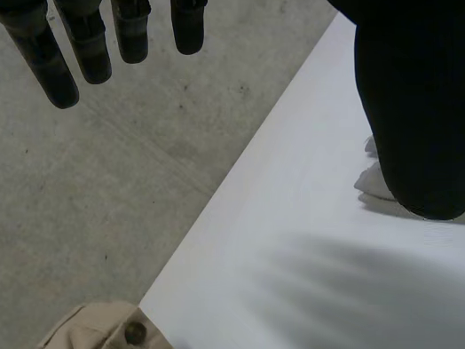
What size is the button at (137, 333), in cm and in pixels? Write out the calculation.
Actual span ≈ 1.9 cm
Endpoints: (124, 333), (146, 333)
Span in pixels = 146 - 124 = 22 px
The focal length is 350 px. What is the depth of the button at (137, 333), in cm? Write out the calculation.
Distance from the camera = focal length · actual span / span in pixels = 350 · 1.9 / 22 = 30.2 cm
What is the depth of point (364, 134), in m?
0.35
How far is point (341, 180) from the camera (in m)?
0.34
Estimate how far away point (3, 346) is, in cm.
58.0
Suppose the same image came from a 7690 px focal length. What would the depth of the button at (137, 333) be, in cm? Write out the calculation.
Distance from the camera = focal length · actual span / span in pixels = 7690 · 1.9 / 22 = 664.1 cm
